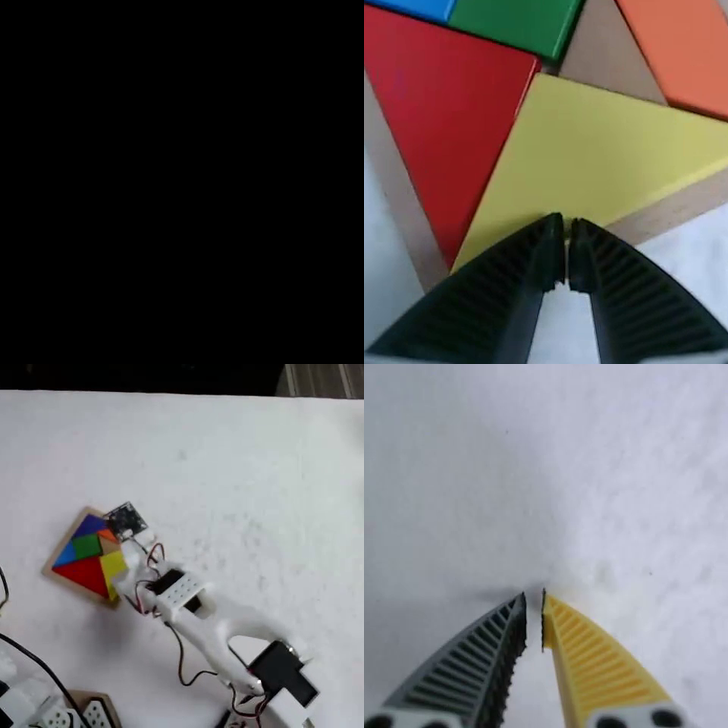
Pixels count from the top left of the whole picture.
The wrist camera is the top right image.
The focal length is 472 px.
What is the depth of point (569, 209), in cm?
13.7
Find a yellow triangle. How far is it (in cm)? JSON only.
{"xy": [607, 151], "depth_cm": 13.8}
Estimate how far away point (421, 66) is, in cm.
14.8
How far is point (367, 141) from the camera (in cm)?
14.8
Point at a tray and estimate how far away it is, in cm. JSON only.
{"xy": [380, 129], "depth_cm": 14.8}
